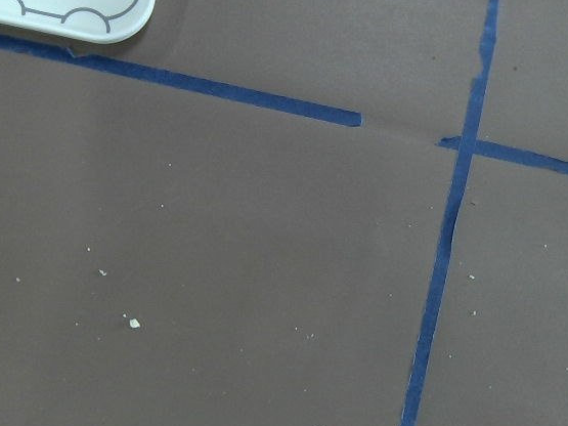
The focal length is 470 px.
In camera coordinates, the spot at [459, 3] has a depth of 0.319 metres.
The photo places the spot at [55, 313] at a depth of 0.302 metres.
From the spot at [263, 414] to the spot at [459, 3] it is 0.301 metres.
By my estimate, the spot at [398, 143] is 0.315 metres from the camera.
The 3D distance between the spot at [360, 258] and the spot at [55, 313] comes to 0.201 metres.
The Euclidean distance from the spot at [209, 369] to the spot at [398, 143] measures 0.192 metres.
